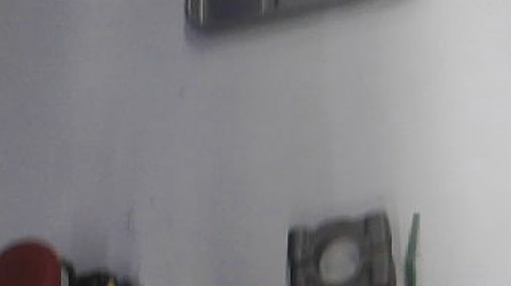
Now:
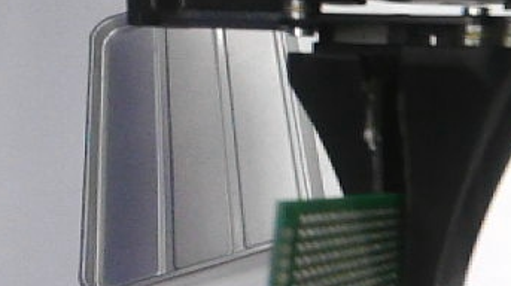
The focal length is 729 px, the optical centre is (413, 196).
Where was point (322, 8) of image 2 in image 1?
out of view
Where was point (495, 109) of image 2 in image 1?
moved
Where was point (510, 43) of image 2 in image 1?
out of view
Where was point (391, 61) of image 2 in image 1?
out of view
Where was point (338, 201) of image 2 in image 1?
moved
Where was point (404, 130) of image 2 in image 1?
moved
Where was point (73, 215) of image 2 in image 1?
out of view
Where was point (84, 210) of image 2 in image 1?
out of view
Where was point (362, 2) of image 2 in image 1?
out of view
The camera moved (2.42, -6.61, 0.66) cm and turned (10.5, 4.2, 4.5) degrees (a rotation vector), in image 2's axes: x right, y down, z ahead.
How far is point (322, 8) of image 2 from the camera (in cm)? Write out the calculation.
Same point in image 1: out of view, so can't triangulate
Depth by eye: about 16.3 cm
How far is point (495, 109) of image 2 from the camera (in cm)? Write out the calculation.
Same point in image 1: it moved, so can't triangulate
Depth by eye: about 14.6 cm
